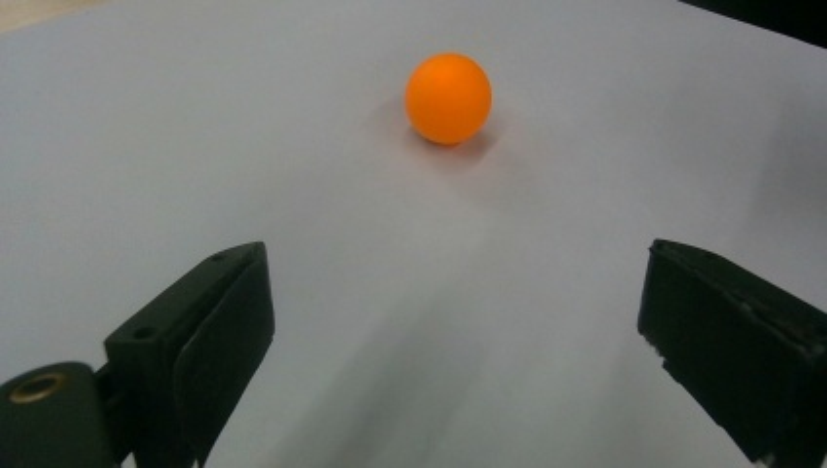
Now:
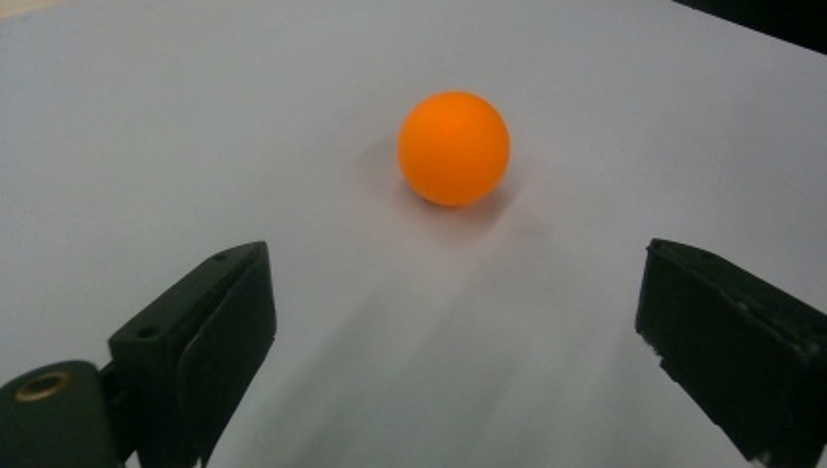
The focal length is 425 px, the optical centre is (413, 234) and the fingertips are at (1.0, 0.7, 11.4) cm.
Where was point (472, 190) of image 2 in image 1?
[464, 131]
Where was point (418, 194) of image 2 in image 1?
[421, 135]
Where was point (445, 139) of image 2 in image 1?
[442, 88]
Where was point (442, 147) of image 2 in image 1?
[439, 95]
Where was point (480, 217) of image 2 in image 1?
[471, 153]
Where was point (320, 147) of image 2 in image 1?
[341, 105]
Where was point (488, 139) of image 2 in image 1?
[475, 91]
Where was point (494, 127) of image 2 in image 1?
[479, 81]
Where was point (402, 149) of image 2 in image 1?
[408, 100]
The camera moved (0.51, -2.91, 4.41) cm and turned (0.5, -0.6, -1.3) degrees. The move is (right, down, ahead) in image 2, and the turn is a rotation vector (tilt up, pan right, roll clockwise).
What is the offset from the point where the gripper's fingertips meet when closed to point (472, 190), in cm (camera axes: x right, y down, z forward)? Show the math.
Match in image 1: (464, 131)
Lens distortion: small
Corrected for the turn = (464, 131) rotated by (-0.5, 0.6, 1.3) degrees = (471, 136)
Parallax in y = 136 - 190 = -54 px
Pixels from centre = 136 - 234 = -98 px
Depth = (focal length · move down - pixels from centre · move ahead) / parallax = (425 · (-2.91) - (-98) · 4.41) / (-54) = (-1236.75 - (-432.18)) / (-54) = -804.57 / (-54) = 14.9 cm
Right of the camera = (x - centre x) · depth / focal length = (472 - 413) · 14.9 / 425 = 2.1 cm
Down from the camera = (y - centre y) · depth / focal length = (190 - 234) · 14.9 / 425 = -1.5 cm
From the fingertips = (right, down, depth) - fingertips = (2.1, -1.5, 14.9) - (1.0, 0.7, 11.4) = (1.1, -2.2, 3.5) cm
If I closed now, would that point be between the fingertips? no
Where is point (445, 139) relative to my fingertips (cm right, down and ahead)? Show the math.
Match in image 1: (442, 88)
Lens distortion: small
Corrected for the turn = (442, 88) rotated by (-0.5, 0.6, 1.3) degrees = (450, 93)
Parallax in y = 93 - 139 = -46 px
Pixels from centre = 93 - 234 = -141 px
Depth = (focal length · move down - pixels from centre · move ahead) / parallax = (425 · (-2.91) - (-141) · 4.41) / (-46) = (-1236.75 - (-621.81)) / (-46) = -614.94 / (-46) = 13.4 cm
Right of the camera = (x - centre x) · depth / focal length = (445 - 413) · 13.4 / 425 = 1.0 cm
Down from the camera = (y - centre y) · depth / focal length = (139 - 234) · 13.4 / 425 = -3.0 cm
From the fingertips = (right, down, depth) - fingertips = (1.0, -3.0, 13.4) - (1.0, 0.7, 11.4) = (0.0, -3.7, 2.0) cm
If I closed now, would that point be between the fingertips? no
